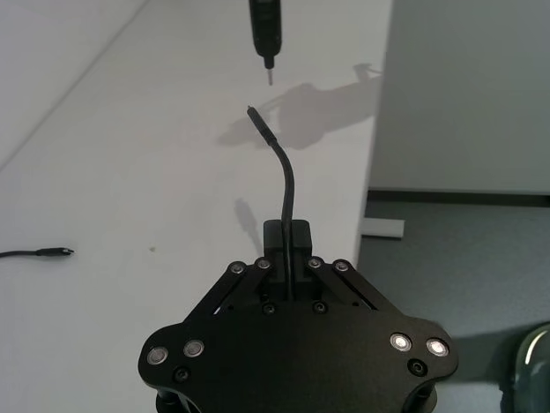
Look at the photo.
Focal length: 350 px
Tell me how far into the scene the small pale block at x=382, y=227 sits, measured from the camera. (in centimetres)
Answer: About 134.4 centimetres
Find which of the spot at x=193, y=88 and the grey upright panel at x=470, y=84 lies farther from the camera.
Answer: The grey upright panel at x=470, y=84
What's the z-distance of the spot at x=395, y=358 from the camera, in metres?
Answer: About 0.098 metres
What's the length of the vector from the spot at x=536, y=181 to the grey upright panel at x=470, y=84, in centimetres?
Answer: About 47.4 centimetres
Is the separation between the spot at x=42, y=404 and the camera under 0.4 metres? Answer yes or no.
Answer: Yes
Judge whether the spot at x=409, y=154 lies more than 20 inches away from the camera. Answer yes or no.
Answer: Yes
